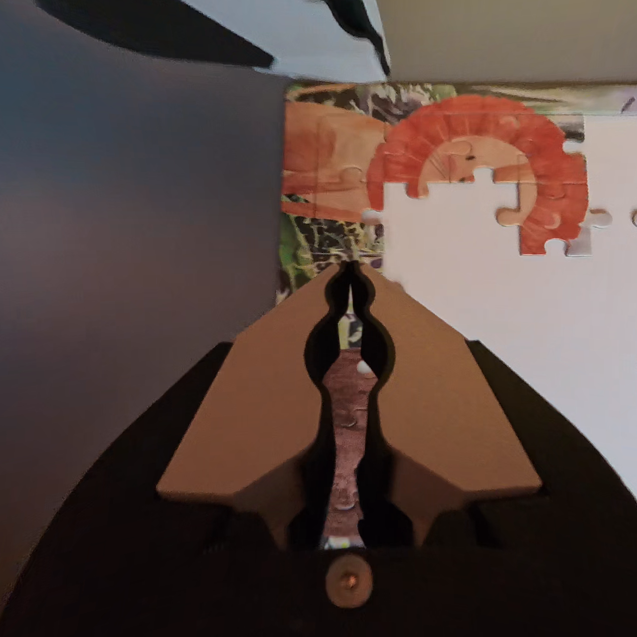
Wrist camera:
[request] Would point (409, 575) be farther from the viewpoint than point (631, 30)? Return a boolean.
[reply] False
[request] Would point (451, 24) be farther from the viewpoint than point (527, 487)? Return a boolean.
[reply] True
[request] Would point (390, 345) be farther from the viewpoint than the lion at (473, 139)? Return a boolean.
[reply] False
